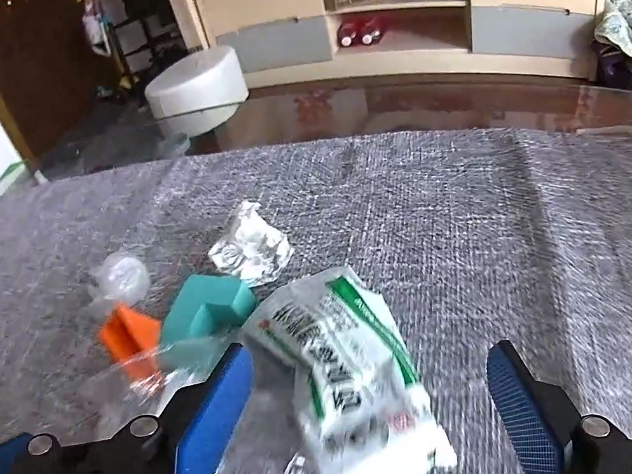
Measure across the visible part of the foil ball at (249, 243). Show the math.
True size ≈ 4.1 cm
Endpoints: (225, 228), (285, 266)
Size in the image = √((285 - 225)² + (266 - 228)²) = 71 px
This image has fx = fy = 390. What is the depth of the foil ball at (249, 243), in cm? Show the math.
Distance = focal length · true size / size in the image = 390 · 4.1 / 71 = 22.5 cm
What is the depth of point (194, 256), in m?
0.25
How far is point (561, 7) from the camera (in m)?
1.01
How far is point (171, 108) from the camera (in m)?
1.03
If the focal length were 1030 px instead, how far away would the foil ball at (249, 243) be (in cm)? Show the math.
Distance = focal length · true size / size in the image = 1030 · 4.1 / 71 = 59.5 cm
